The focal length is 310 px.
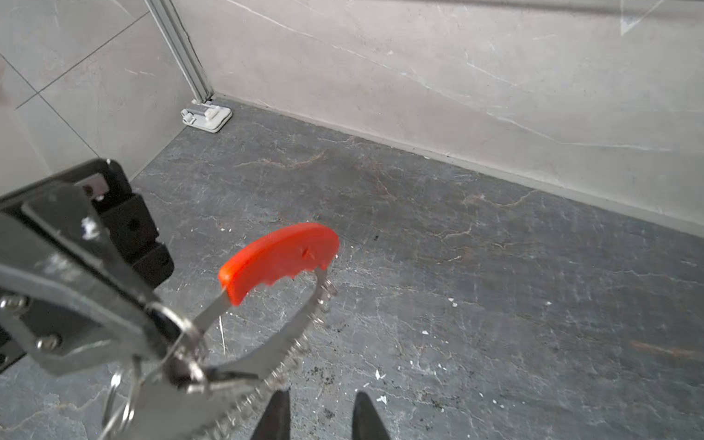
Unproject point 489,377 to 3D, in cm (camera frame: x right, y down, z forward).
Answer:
(15.2, 16.5, 36.2)

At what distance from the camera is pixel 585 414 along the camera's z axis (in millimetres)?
339

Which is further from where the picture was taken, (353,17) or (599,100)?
(353,17)

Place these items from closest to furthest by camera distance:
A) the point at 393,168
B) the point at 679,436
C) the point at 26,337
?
the point at 26,337, the point at 679,436, the point at 393,168

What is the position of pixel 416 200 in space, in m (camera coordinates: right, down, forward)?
(0.097, -0.029, 0.503)

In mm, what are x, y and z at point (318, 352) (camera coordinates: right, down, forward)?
(-45, 157, 390)

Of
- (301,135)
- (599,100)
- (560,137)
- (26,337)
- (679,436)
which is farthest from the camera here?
(301,135)

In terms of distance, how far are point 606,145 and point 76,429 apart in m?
0.75

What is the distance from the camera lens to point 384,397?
14.07 inches

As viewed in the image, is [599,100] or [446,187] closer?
[599,100]

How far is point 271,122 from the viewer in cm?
65.0

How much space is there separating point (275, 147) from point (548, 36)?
1.444 feet

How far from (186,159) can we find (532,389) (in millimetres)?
662

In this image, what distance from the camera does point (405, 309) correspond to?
411 mm

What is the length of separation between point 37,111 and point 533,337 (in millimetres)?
821

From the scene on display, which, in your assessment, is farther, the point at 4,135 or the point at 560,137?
the point at 560,137

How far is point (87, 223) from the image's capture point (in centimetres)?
10.9

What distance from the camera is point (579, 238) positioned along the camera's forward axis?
0.45 meters

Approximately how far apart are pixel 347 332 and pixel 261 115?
0.48 m

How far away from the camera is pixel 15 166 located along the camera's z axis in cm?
11.5

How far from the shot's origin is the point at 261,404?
0.35m

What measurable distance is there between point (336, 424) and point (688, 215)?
0.50 m

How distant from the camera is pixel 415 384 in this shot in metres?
0.36
